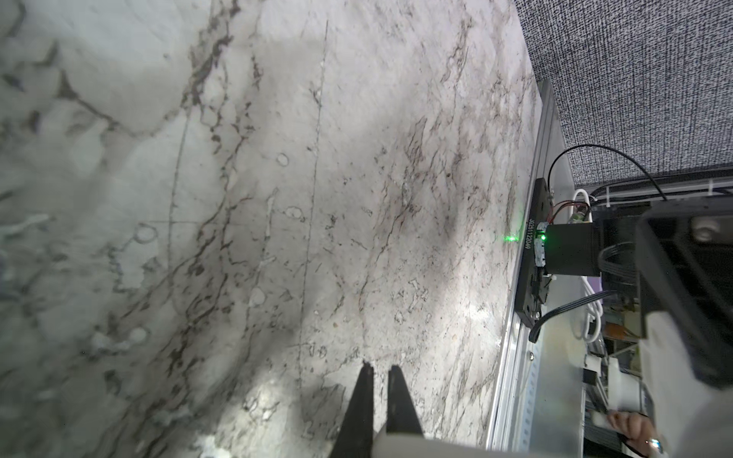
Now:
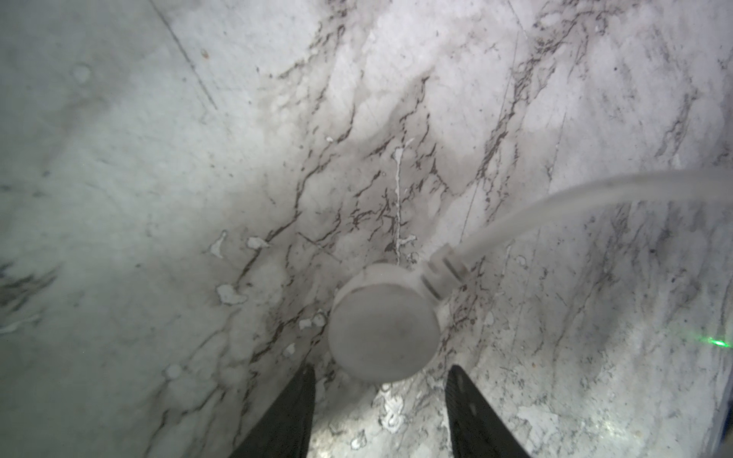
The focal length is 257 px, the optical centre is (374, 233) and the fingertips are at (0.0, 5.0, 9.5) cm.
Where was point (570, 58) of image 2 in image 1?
out of view
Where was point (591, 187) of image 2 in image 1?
[377, 115]
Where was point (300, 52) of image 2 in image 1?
out of view
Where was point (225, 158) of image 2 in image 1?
out of view
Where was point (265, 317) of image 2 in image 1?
out of view
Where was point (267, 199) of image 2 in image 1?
out of view
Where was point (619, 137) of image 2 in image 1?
[401, 59]
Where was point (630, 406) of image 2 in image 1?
[445, 318]
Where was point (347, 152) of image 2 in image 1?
out of view
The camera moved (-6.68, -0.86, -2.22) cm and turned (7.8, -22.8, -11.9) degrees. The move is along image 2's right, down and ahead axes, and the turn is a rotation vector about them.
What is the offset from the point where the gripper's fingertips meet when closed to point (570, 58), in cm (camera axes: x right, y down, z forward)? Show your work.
In image 1: out of view, so can't triangulate
Depth ≈ 15.5 cm
Right of the camera ≈ 11.8 cm
Down from the camera ≈ -9.9 cm
From the fingertips = (right, down, depth) − fingertips = (11.8, -9.9, 15.5) − (0.0, 5.0, 9.5) = (11.8, -14.9, 6.0) cm
Would the fingertips close on that exact spot? no
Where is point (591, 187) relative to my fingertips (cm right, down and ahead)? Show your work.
In image 1: (377, 115)
Lens distortion: small
With the camera's turn undone = (377, 115) rotated by (-7.8, 22.8, 11.9) degrees = (505, 160)
Disparity in x = 505 − 591 = -86 px
Pixels from centre = 505 − 374 = 131 px
Depth = (focal length × move right − pixels from centre × move ahead) / disparity = (257 × (-6.68) − 131 × (-2.22)) / (-86) = (-1716.76 − (-290.82)) / (-86) = -1425.94 / (-86) = 16.6 cm
Right of the camera ≈ 14.0 cm
Down from the camera ≈ -2.8 cm
From the fingertips = (right, down, depth) − fingertips = (14.0, -2.8, 16.6) − (0.0, 5.0, 9.5) = (14.0, -7.8, 7.1) cm
Would the fingertips close on that exact spot? no
